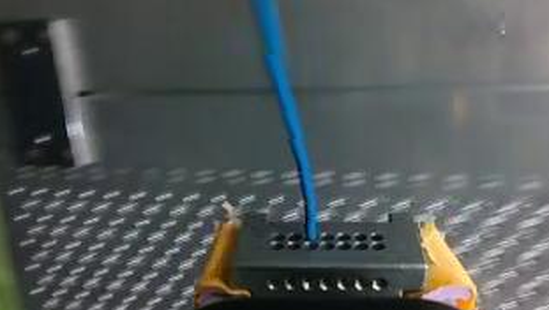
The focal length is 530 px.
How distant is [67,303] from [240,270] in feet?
1.16

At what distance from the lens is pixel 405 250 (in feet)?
0.36

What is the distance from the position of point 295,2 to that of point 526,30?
4.97 inches

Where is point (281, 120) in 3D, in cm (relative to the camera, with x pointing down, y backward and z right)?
(-2.1, -32.5, 0.4)

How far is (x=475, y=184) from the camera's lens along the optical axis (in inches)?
11.65

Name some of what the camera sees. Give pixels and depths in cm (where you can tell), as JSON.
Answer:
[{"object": "dark connector", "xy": [329, 250], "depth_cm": 11.1}, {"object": "blue cable", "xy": [286, 118]}, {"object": "perforated table", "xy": [512, 233], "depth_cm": 29.5}]

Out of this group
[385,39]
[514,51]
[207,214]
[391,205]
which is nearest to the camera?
[514,51]

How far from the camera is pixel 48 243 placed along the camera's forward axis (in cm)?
40.7

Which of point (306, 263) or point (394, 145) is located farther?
point (394, 145)

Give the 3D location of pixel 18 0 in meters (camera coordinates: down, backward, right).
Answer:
(-0.100, -0.364, -0.166)

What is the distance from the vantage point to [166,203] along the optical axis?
0.37 m

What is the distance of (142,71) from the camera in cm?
34.8

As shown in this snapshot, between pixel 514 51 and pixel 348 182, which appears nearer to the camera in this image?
pixel 514 51

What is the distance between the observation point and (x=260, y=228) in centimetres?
12.2

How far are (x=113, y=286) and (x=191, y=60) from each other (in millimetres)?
179

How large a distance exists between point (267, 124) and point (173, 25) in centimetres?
8.3

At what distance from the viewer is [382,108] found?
304mm

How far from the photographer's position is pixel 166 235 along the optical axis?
0.37 metres
